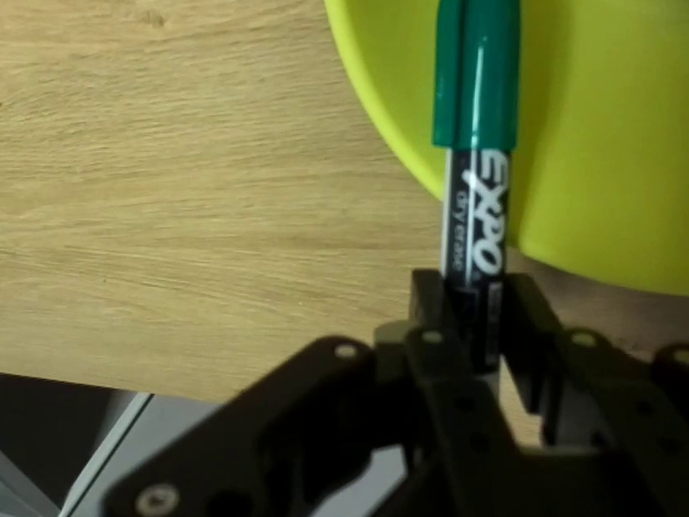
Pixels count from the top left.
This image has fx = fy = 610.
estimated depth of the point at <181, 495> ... 84 millimetres
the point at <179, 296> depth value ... 377 millimetres
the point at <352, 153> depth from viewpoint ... 264 millimetres
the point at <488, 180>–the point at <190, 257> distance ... 234 millimetres
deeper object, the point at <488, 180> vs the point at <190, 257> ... The point at <190, 257>
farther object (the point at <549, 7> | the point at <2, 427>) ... The point at <2, 427>
